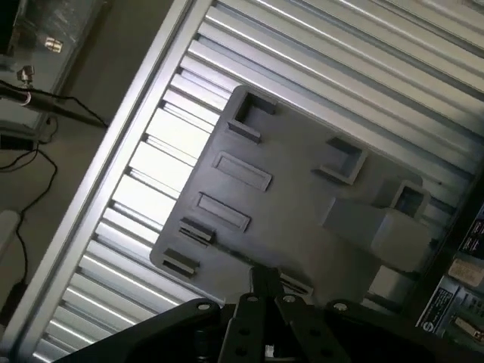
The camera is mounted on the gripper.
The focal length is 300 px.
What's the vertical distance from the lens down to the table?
312 mm.
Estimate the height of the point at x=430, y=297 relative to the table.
17 mm.
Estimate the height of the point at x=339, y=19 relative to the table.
0 mm.
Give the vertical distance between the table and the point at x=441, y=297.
19 mm.
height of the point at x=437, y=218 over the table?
0 mm.
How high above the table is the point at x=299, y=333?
230 mm.
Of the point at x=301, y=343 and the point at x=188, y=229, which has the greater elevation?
The point at x=301, y=343.
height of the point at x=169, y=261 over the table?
26 mm.
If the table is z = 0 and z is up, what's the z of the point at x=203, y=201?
17 mm.
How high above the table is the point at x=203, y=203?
17 mm.
